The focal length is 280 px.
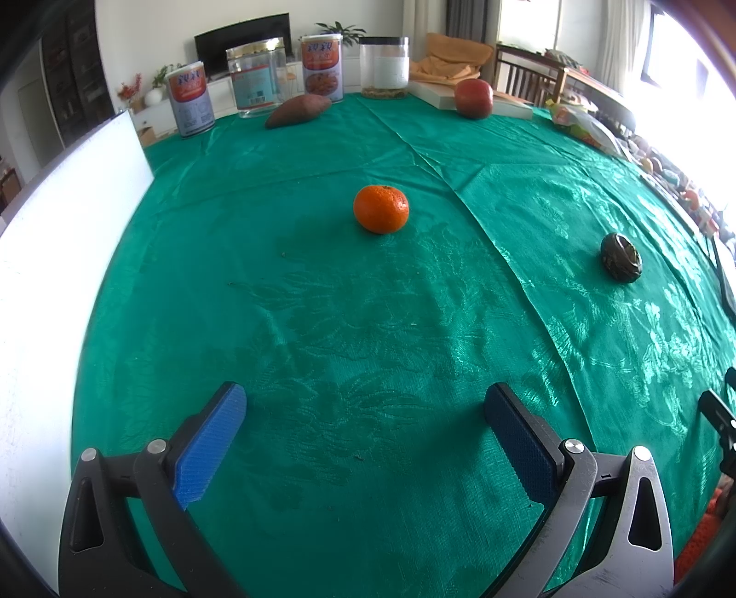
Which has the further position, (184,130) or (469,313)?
(184,130)

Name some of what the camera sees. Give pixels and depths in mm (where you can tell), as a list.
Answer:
- mandarin [381,208]: 155 mm
- green patterned tablecloth [368,322]: 135 mm
- sweet potato [298,112]: 288 mm
- white board [51,285]

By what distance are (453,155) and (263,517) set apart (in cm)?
30.8

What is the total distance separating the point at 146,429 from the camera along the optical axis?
0.098 metres

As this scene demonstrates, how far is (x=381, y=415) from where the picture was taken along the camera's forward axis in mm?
109

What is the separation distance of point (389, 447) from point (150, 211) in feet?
0.916

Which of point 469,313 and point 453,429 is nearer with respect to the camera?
point 453,429

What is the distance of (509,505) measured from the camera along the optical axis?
0.083 m

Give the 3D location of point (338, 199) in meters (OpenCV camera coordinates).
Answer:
(-0.019, -0.076, 0.194)

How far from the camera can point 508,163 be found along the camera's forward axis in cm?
24.4

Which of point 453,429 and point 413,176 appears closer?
point 453,429

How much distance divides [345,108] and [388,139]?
0.484 feet

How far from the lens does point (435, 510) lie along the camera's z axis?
0.085m

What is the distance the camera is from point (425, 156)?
0.240 metres

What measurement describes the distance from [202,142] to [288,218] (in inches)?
10.50

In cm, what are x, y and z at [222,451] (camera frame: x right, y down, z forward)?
(-5.3, 5.4, 8.5)

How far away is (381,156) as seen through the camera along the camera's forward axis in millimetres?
237

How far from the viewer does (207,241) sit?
17.2 centimetres
